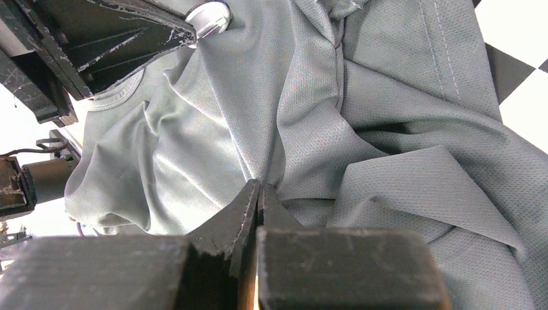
By how much does the camera's distance to the surface at x=443, y=63 exceed its distance to the surface at x=240, y=199 in cm? Return JSON.
=> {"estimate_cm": 2.1}
By how much does the camera's distance to the brooch at x=209, y=15 exceed its distance to the garment at x=400, y=181 in cm? Return JSON.
=> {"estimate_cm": 7.5}
By how much does the camera's distance to the surface at x=70, y=188 exceed its distance to the surface at x=63, y=25 in cm? Return JSON.
=> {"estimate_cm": 13.9}
By how much does the camera's distance to the surface at x=62, y=225 exceed its distance to the surface at x=542, y=178 in cm? Return JSON.
=> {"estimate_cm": 43.5}
Compute the depth of the surface at x=45, y=41 in camera coordinates. Use cm. Return JSON.
=> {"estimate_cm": 12.4}
